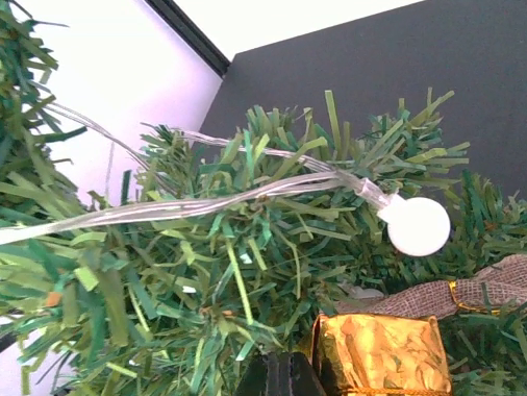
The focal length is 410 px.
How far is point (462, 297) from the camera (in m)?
0.149
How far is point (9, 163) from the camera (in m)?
0.089
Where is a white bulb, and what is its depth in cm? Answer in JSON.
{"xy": [418, 221], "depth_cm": 10.4}
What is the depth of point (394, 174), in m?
0.114
